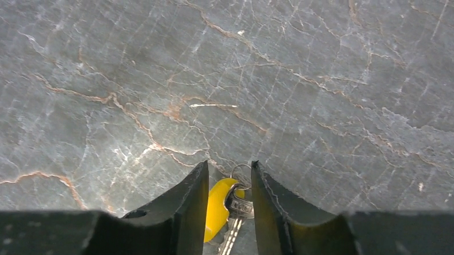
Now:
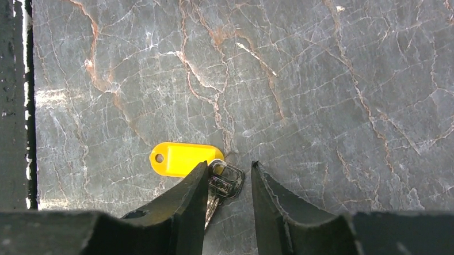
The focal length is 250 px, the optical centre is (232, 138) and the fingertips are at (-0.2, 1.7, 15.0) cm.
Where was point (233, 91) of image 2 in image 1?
[216, 140]
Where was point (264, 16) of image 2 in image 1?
[195, 73]
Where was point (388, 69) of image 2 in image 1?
[303, 47]
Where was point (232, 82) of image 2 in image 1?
[210, 135]
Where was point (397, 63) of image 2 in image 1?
[305, 40]
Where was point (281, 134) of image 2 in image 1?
[274, 142]
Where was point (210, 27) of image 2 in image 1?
[162, 109]
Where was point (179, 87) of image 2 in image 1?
[173, 170]
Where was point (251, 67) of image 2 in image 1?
[214, 114]
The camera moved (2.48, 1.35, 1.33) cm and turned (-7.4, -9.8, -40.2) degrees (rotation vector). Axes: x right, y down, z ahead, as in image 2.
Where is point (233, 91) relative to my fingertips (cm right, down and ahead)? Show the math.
In image 1: (216, 140)
Lens distortion: small
Without the rotation = (216, 140) rotated by (7.4, 9.8, 40.2) degrees = (269, 114)
Shift in x = 269 - 233 = 36 px
Pixels from centre = 269 - 232 = 37 px
Depth = (focal length * move right - pixels from centre * move ahead) / shift = (250 * 2.48 - 37 * 1.33) / 36 = (620 - 49.21) / 36 = 570.79 / 36 = 15.9 cm
Right of the camera = (x - centre x) * depth / focal length = (233 - 232) * 15.9 / 250 = 0.1 cm
Down from the camera = (y - centre y) * depth / focal length = (91 - 138) * 15.9 / 250 = -3.0 cm
Offset = (right, down, depth) - fingertips = (0.1, -3.0, 15.9) - (-0.2, 1.7, 15.0) = (0.3, -4.7, 0.9) cm
Between the fingers? no
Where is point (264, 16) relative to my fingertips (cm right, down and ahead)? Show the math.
In image 1: (195, 73)
Lens distortion: small
Without the rotation = (195, 73) rotated by (7.4, 9.8, 40.2) degrees = (298, 45)
Shift in x = 298 - 264 = 34 px
Pixels from centre = 298 - 232 = 66 px
Depth = (focal length * move right - pixels from centre * move ahead) / shift = (250 * 2.48 - 66 * 1.33) / 34 = (620 - 87.78) / 34 = 532.22 / 34 = 15.7 cm
Right of the camera = (x - centre x) * depth / focal length = (264 - 232) * 15.7 / 250 = 2.0 cm
Down from the camera = (y - centre y) * depth / focal length = (16 - 138) * 15.7 / 250 = -7.7 cm
Offset = (right, down, depth) - fingertips = (2.0, -7.7, 15.7) - (-0.2, 1.7, 15.0) = (2.2, -9.4, 0.7) cm
Between the fingers? no
